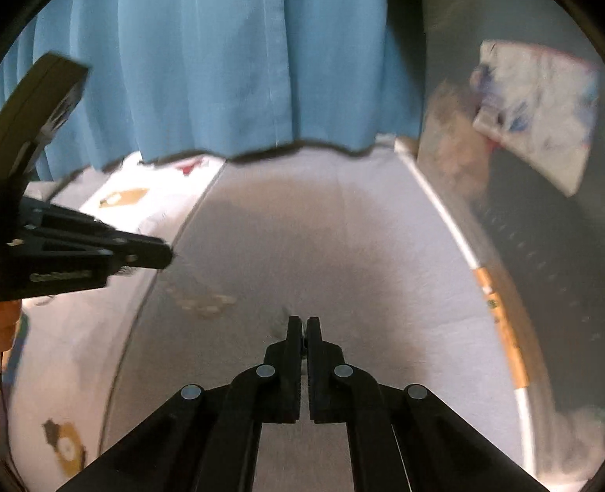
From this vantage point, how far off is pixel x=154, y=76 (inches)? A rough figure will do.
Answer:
12 in
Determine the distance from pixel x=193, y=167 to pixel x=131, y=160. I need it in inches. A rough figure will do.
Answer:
10 in
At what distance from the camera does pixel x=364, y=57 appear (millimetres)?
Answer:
279 mm
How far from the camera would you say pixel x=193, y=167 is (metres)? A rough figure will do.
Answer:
0.42 m
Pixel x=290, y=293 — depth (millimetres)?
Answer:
208 mm
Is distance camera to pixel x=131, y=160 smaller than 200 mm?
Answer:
no
